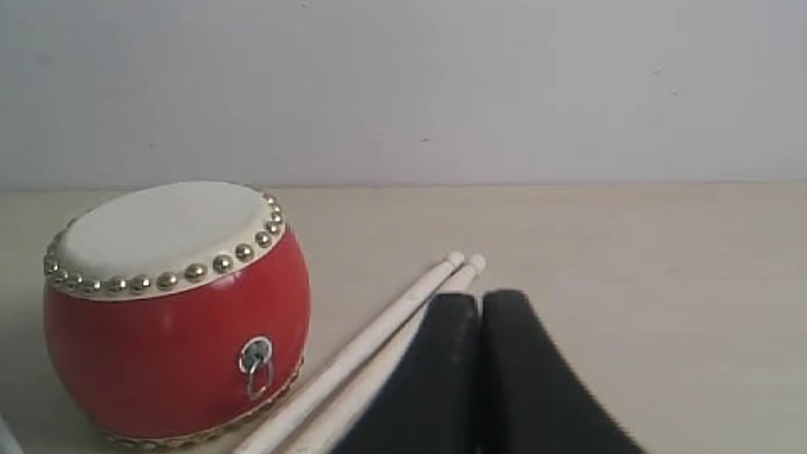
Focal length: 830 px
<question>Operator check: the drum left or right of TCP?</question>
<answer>Left.</answer>
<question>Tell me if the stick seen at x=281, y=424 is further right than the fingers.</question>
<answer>No.</answer>
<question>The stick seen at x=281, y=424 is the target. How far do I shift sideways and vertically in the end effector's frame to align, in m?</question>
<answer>0.100 meters to the left, then 0.230 meters down.</answer>
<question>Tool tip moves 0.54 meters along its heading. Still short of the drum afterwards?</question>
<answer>No.</answer>
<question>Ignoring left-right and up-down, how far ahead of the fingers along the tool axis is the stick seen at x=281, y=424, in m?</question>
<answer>0.259 meters.</answer>
